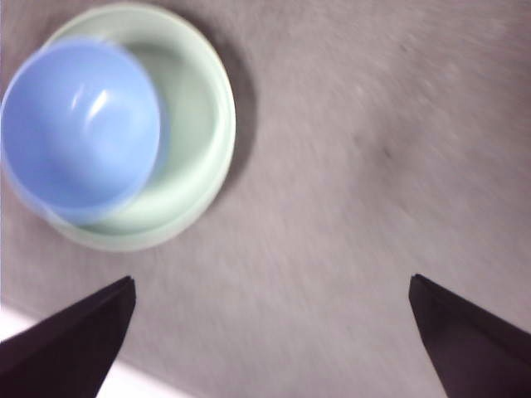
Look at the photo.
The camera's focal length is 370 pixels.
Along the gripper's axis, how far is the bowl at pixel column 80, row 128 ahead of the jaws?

9in

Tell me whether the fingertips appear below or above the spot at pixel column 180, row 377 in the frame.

above

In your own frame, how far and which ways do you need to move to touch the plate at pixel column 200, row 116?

left by 2in; up by 1in; forward by 8in

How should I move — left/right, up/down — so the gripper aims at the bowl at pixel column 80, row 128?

left by 7in; up by 0in

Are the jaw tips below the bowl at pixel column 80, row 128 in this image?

yes

